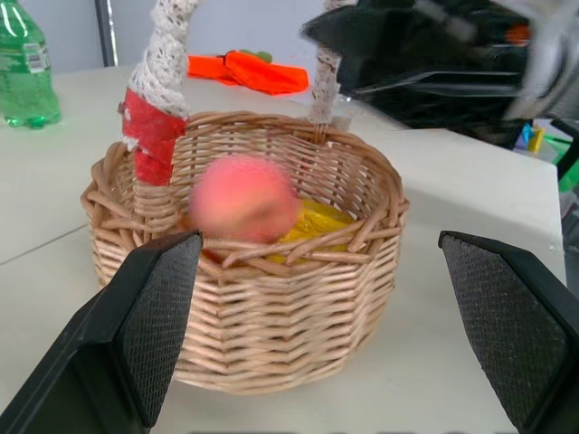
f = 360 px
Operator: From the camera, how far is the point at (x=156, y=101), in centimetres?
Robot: 12.9 centimetres
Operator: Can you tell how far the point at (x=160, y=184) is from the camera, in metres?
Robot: 0.147 metres
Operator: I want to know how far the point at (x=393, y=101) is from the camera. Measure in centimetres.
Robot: 14.6 centimetres
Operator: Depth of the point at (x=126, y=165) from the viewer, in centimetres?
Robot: 22.2 centimetres
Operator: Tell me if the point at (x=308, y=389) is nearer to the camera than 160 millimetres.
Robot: No
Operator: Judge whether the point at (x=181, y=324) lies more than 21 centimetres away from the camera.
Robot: No
